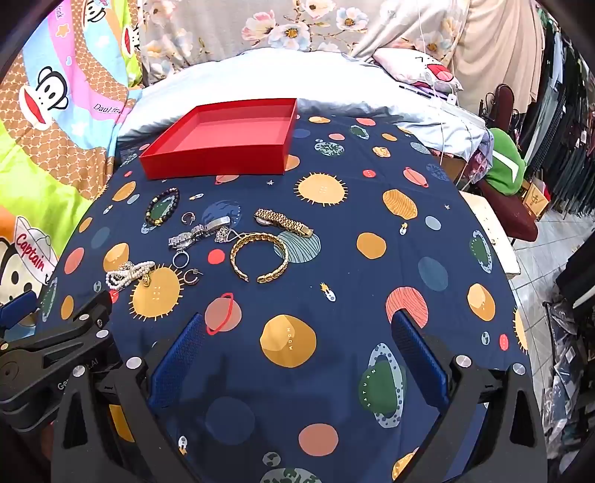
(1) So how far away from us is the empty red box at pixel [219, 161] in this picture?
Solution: Depth: 30.0 cm.
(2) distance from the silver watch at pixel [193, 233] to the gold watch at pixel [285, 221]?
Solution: That's roughly 10.5 cm.
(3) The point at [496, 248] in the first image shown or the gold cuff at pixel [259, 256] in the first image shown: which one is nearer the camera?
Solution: The gold cuff at pixel [259, 256] in the first image shown, by the look of it.
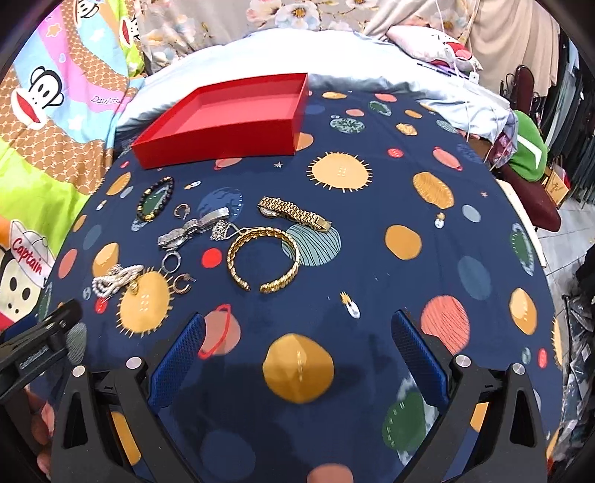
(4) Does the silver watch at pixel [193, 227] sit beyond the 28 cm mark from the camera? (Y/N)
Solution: N
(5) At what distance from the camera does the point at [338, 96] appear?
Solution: The camera is 37.2 cm from the point at [338, 96].
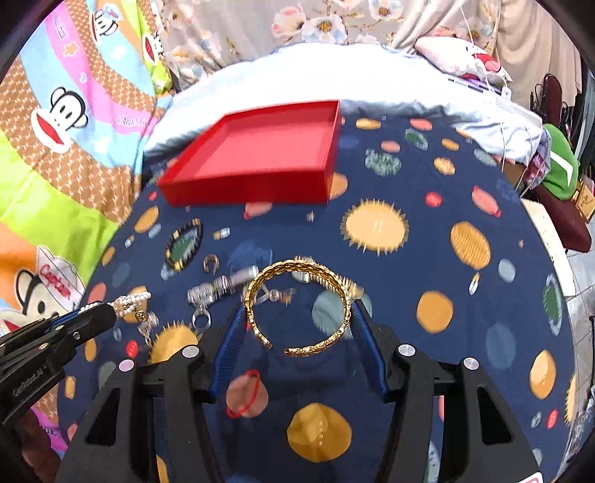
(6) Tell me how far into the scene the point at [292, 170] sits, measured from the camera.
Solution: It's roughly 22.8 cm from the lens.
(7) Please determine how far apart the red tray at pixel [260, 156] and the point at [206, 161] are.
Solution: It comes to 11.3 cm.
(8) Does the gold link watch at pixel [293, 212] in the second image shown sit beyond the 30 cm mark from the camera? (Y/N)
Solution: N
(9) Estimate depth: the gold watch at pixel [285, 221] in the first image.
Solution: The depth is 25.6 cm.
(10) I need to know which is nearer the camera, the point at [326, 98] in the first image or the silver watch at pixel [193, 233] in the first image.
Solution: The silver watch at pixel [193, 233] in the first image is in front.
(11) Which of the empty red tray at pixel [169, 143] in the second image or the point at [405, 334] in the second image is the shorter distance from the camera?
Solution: That's the point at [405, 334] in the second image.
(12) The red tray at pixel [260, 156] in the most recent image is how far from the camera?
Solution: About 35.0 cm from the camera.
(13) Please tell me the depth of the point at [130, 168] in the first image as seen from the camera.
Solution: Its depth is about 36.3 cm.
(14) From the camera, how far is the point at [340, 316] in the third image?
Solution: The camera is 18.1 cm from the point at [340, 316] in the third image.
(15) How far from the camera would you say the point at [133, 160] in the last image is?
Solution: That's 42.3 cm.
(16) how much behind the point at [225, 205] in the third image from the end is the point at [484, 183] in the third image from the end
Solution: The point at [484, 183] in the third image from the end is 55.7 cm farther back.
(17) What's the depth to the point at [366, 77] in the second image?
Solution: The camera is 38.9 cm from the point at [366, 77] in the second image.
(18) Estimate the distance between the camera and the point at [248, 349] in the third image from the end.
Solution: Close to 17.8 cm.
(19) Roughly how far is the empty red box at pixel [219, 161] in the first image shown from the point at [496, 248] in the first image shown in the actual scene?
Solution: ~84.3 cm
